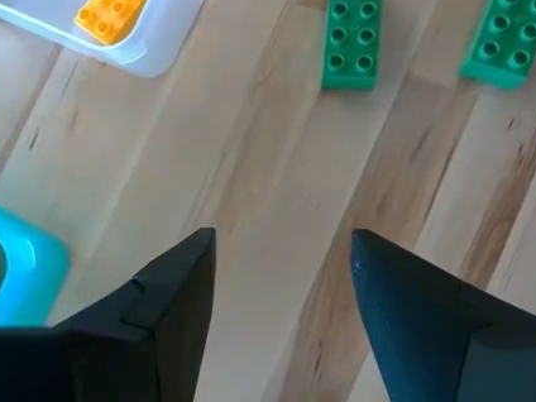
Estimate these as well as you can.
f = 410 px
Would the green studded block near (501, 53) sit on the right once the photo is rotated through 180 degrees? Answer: no
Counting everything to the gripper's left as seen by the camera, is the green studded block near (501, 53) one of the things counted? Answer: no
